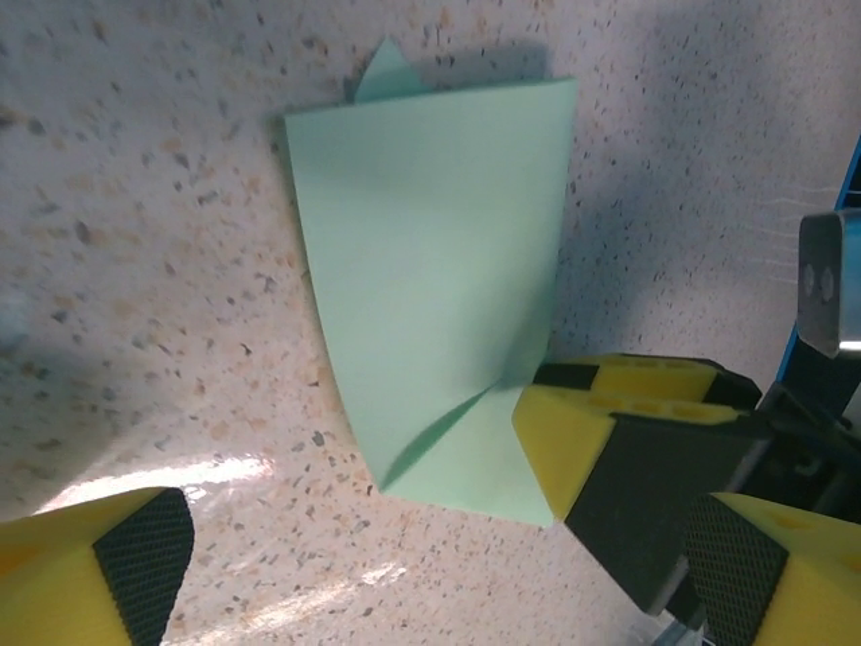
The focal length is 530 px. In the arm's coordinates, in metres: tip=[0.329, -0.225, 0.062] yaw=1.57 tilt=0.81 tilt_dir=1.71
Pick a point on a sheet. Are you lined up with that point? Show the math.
Sheet: pixel (431, 269)
Going straight down, the gripper lands at: (284, 409)
Offset right in the picture ≈ 0.048 m
Offset up in the picture ≈ 0.026 m
Picture right, in the arm's axes = (cos(yaw), sin(yaw)) = (cos(1.57), sin(1.57)) = (0.001, 1.000)
Picture up, in the arm's axes = (-sin(yaw), cos(yaw)) = (-1.000, 0.001)
Move = offset right × picture right + offset up × picture up = 0.048 × (0.001, 1.000) + 0.026 × (-1.000, 0.001) = (-0.026, 0.048) m
New position = tip + move = (0.329, -0.225) + (-0.026, 0.048) = (0.303, -0.177) m
Length of the move = √((-0.026)² + 0.048²) = 0.055 m
Lined up (within 0.02 m)? 0.055 ≥ 0.02, so no
